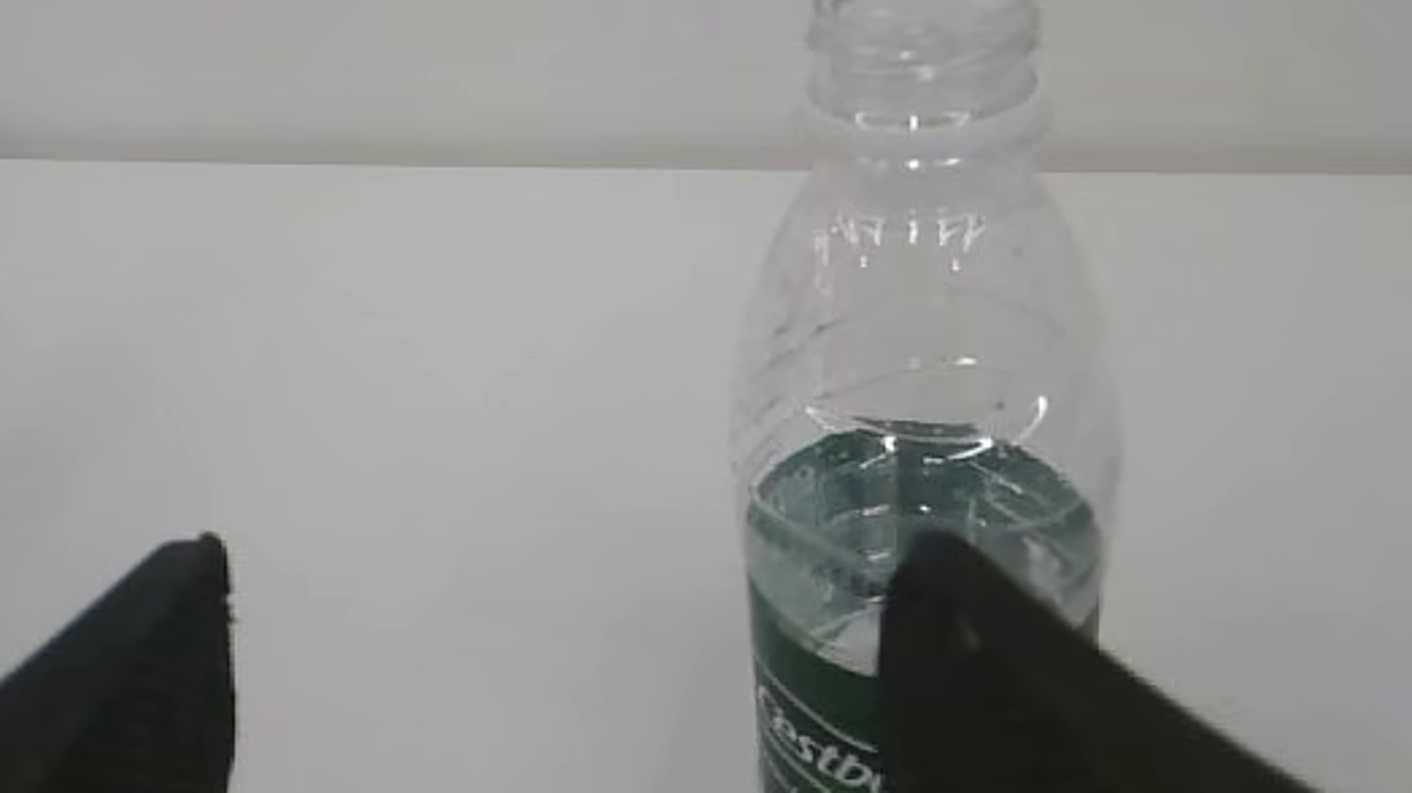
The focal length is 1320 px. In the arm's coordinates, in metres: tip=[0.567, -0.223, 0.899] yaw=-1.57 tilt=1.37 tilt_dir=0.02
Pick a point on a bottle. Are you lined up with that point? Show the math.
Bottle: at (919, 381)
Spot straight below the gripper: below the picture
Offset right in the picture ~ 0.051 m
Offset up in the picture ~ 0.059 m
Picture right, in the arm's axes = (cos(yaw), sin(yaw)) = (cos(-1.57), sin(-1.57)) = (0.001, -1.000)
Picture up, in the arm's axes = (-sin(yaw), cos(yaw)) = (1.000, 0.001)
Move = offset right * picture right + offset up * picture up = 0.051 * (0.001, -1.000) + 0.059 * (1.000, 0.001) = (0.059, -0.051) m
Target = tip + move = (0.567, -0.223) + (0.059, -0.051) = (0.626, -0.274) m
Distance to move = sqrt(0.059**2 + (-0.051)**2) = 0.078 m
Lined up (within 0.02 m)? 0.078 >= 0.02, so no
